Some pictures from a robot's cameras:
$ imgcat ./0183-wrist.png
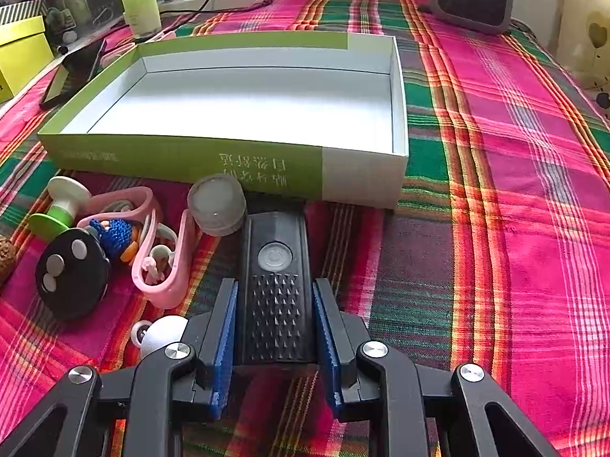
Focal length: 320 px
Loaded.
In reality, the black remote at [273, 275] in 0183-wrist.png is 0.025 m wide.
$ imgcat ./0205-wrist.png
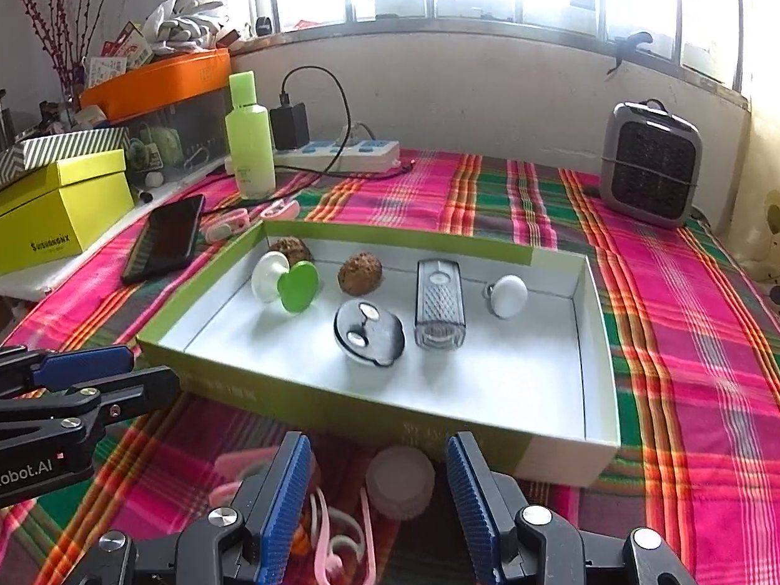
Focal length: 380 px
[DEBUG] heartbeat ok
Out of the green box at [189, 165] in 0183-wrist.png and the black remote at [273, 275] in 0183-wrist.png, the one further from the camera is the green box.
